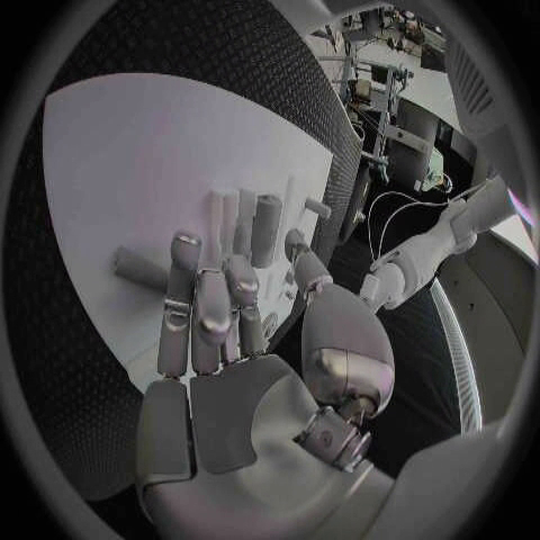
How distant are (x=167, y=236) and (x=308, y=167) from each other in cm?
20.9

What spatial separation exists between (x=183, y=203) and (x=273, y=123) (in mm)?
110

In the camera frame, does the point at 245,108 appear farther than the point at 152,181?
Yes

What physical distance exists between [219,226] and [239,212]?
2.3cm

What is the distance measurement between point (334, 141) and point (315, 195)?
0.119 m

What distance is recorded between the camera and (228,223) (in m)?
0.133

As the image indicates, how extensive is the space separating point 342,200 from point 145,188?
0.564 meters

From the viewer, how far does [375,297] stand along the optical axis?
29.6 centimetres

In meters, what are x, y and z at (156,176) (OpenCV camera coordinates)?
(-0.069, -0.047, 0.073)

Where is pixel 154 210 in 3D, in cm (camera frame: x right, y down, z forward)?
(-7.4, -3.1, 8.1)

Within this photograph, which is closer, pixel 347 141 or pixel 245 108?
pixel 245 108

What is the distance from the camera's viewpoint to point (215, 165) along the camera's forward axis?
103mm

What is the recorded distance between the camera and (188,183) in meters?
0.093

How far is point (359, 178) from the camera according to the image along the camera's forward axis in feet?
3.429

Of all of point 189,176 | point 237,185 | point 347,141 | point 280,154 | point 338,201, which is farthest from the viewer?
point 338,201

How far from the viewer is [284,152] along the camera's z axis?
155 mm

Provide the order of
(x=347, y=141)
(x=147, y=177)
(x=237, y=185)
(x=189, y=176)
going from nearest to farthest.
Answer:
(x=147, y=177)
(x=189, y=176)
(x=237, y=185)
(x=347, y=141)

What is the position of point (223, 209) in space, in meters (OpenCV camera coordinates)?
(-0.037, -0.042, 0.125)

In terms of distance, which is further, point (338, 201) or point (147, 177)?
point (338, 201)

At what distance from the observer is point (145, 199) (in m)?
0.073

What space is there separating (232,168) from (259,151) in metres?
0.034

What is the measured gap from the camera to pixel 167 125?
6.4cm

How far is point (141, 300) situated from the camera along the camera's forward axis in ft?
0.304
